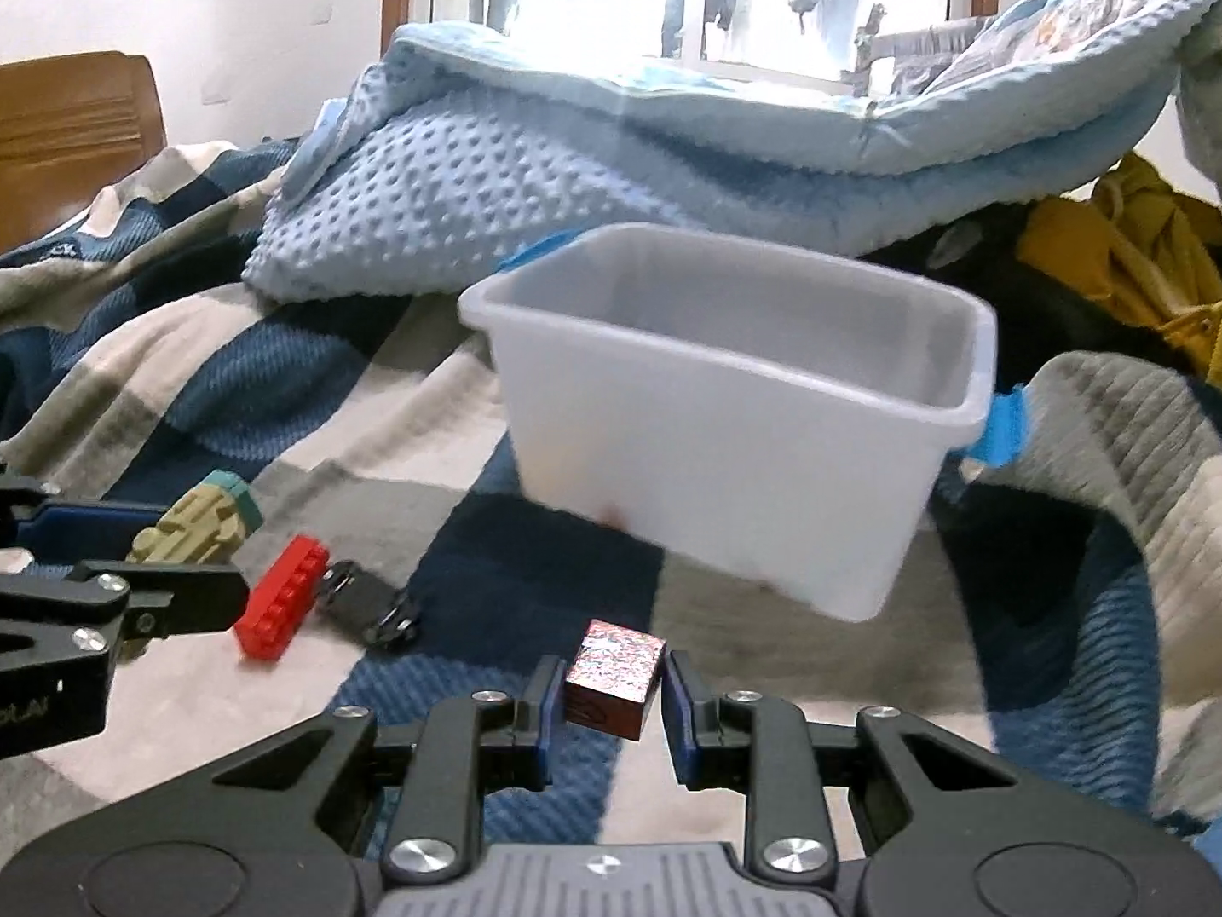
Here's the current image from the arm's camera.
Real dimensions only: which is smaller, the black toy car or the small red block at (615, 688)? The small red block.
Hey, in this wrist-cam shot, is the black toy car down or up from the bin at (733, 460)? Down.
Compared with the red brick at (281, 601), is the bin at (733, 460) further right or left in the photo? Right.
